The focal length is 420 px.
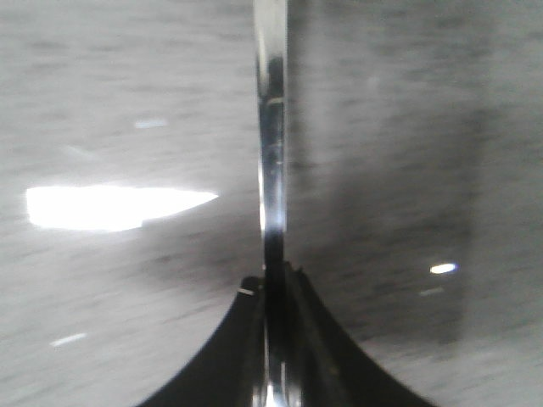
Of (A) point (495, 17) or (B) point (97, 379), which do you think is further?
(B) point (97, 379)

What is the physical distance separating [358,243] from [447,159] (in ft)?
0.123

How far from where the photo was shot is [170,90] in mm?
128

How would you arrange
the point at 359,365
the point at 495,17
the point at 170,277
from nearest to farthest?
the point at 359,365 < the point at 495,17 < the point at 170,277

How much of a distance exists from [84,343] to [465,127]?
14.5cm

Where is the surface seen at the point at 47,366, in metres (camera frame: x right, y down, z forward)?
(-0.079, 0.062, 0.151)

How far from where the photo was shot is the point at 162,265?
14.0 centimetres

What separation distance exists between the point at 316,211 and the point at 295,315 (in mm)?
49

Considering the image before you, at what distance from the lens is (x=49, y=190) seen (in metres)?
0.136

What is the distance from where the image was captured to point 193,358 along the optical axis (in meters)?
0.076

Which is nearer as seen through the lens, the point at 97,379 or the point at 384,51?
the point at 384,51

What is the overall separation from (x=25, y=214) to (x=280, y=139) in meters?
0.095

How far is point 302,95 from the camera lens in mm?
127

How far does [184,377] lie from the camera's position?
0.227 feet

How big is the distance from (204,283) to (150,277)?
18 mm

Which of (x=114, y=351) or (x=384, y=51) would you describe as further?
(x=114, y=351)

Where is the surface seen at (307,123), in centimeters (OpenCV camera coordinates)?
(1.2, -2.2, 12.8)

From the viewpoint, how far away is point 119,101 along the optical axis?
0.129 m

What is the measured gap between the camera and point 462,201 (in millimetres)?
131

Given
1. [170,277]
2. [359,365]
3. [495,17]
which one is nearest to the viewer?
[359,365]

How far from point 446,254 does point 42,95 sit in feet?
0.447

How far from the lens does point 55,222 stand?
0.139 meters

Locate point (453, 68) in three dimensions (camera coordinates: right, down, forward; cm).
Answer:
(5.4, -3.7, 12.3)
